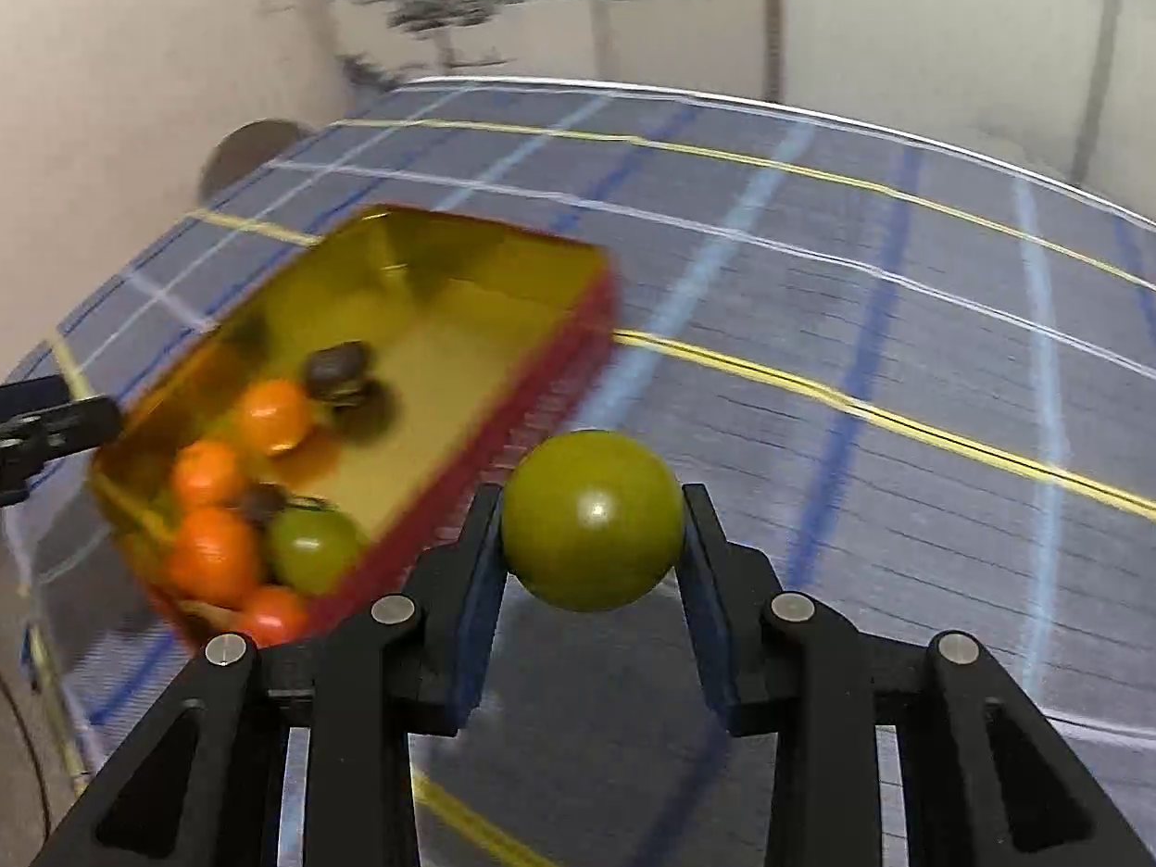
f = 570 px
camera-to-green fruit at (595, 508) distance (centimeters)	9.6
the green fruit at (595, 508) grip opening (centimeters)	3.4
